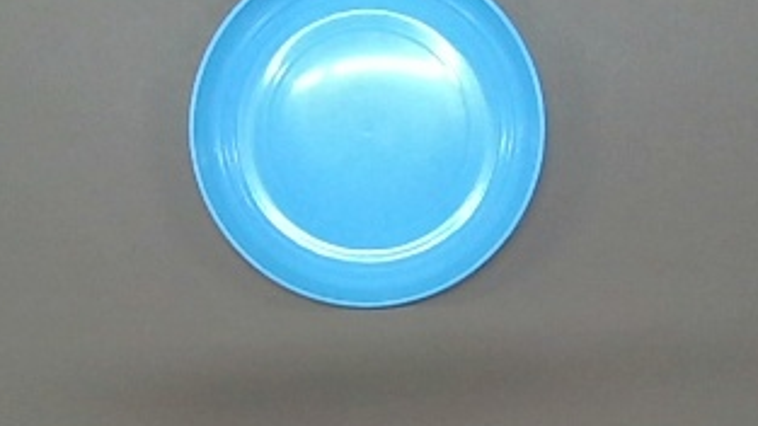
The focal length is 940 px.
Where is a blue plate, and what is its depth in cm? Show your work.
Pixel: (366, 95)
Edges: (241, 253), (491, 3)
Size in pixels = √((491 − 241)² + (253 − 3)²) = 354 px
Actual size ≈ 19.6 cm
Distance = focal length × actual size / size in pixels = 940 × 19.6 / 354 = 52.0 cm
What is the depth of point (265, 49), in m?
0.53
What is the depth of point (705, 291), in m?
0.55
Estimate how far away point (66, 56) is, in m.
0.54
